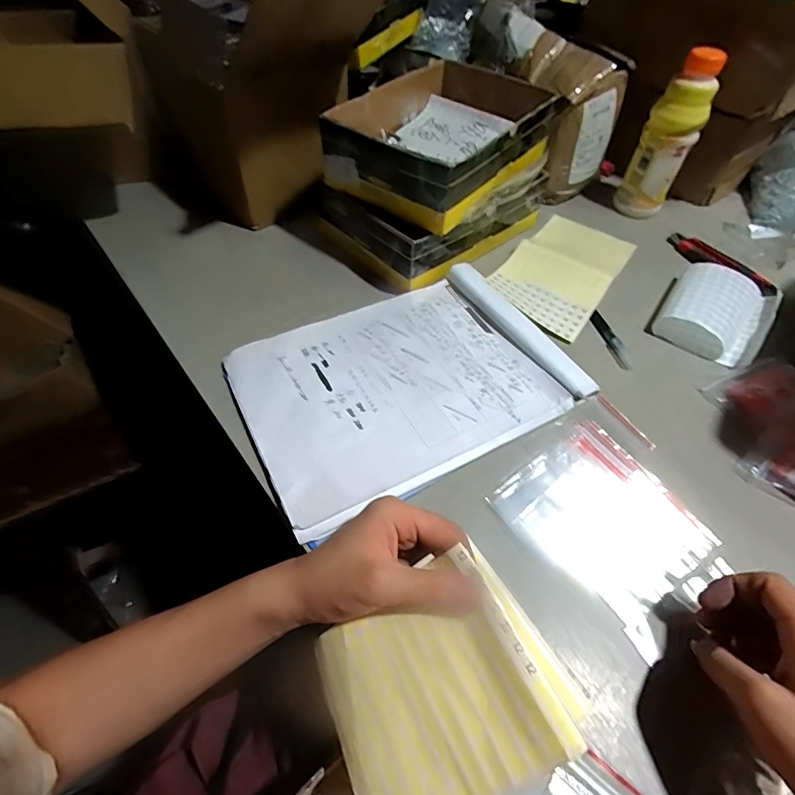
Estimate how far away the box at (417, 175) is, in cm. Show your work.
Endpoints: (321, 147), (546, 147)
Real size ≈ 26.7 cm
Apparent size = 546 - 321 = 225 px
Focal length ≈ 440 px
Distance from the camera = focal length * real size / apparent size = 440 * 26.7 / 225 = 52.2 cm
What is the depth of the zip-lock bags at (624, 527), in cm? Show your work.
Endpoints: (535, 457), (695, 607)
Real size ≈ 18.3 cm
Apparent size = sqrt((695 - 535)^2 + (607 - 457)^2) = 219 px
Distance from the camera = focal length * real size / apparent size = 440 * 18.3 / 219 = 36.8 cm
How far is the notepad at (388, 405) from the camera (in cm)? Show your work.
Endpoints: (272, 490), (554, 342)
Real size ≈ 31.5 cm
Apparent size = sqrt((554 - 272)^2 + (490 - 342)^2) = 318 px
Distance from the camera = focal length * real size / apparent size = 440 * 31.5 / 318 = 43.6 cm
